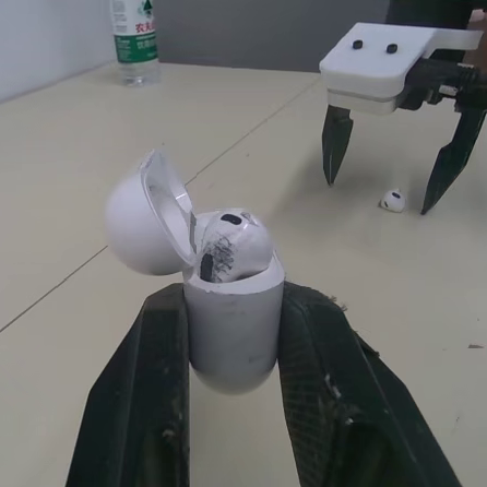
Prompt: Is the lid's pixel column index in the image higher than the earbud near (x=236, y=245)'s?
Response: no

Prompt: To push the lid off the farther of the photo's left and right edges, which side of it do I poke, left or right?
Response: left

